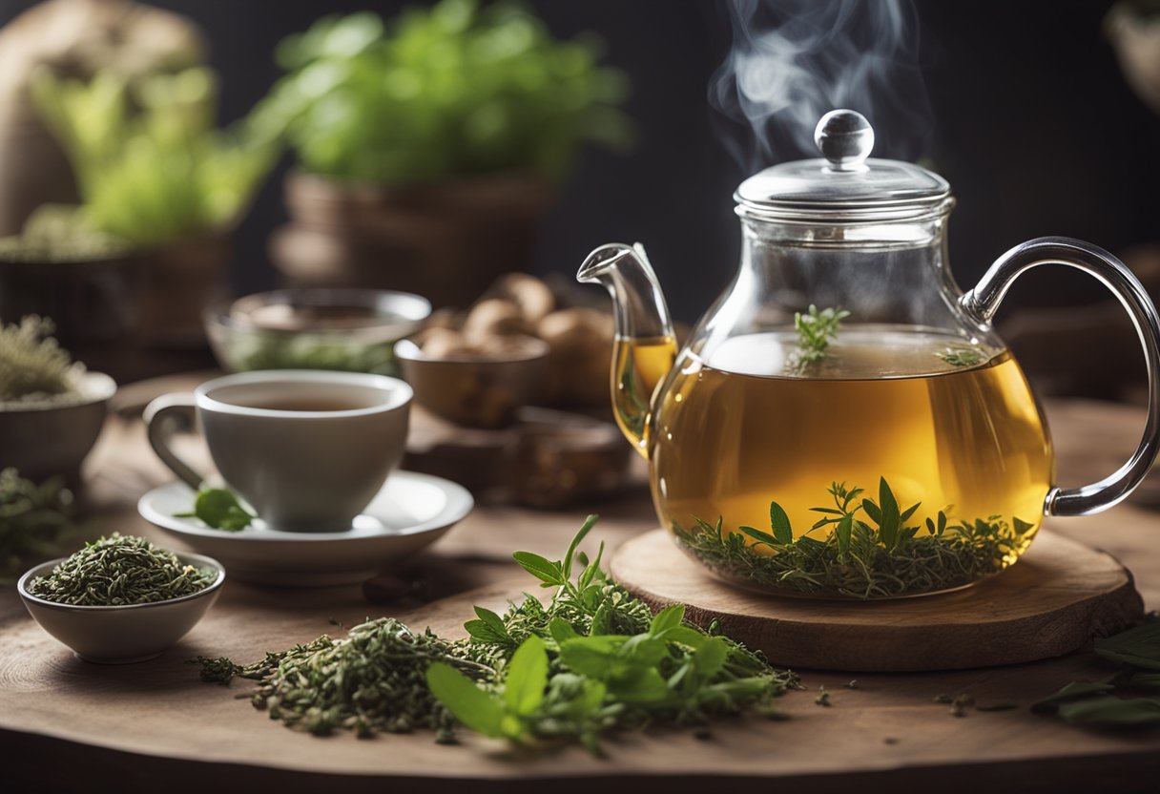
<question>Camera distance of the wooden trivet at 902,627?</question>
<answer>It's about 81.4 cm away.</answer>
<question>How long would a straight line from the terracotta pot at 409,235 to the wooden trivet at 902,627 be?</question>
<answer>About 73.7 cm, straight-line.</answer>
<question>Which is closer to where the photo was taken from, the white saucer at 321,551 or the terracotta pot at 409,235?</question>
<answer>Pretty sure it's the white saucer.</answer>
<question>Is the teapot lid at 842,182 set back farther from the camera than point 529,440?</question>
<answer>Nope</answer>
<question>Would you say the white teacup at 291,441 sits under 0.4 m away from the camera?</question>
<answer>Nope</answer>
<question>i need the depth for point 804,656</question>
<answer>82.2 cm or so.</answer>
